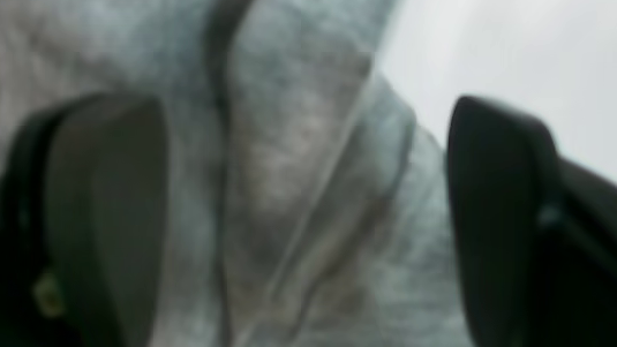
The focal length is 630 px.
In camera coordinates, the surface at (x=212, y=63) has a depth of 0.14 metres.
Measured from the camera, the surface at (x=296, y=156) is 0.14 metres away.
The surface at (x=112, y=331) has a depth from the camera of 0.09 metres.
Comparing the surface at (x=104, y=315) with the surface at (x=201, y=196), the nearer to the camera is the surface at (x=104, y=315).
